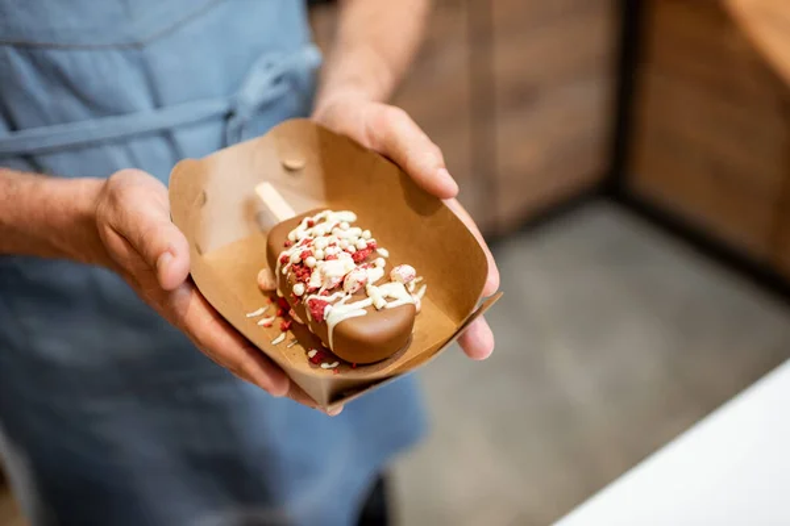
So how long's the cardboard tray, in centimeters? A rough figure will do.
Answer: 17 centimetres
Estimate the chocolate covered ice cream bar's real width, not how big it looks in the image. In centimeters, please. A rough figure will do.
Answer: 5 centimetres
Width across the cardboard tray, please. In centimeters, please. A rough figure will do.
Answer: 11 centimetres
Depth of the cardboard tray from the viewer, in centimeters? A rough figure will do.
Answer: 58 centimetres
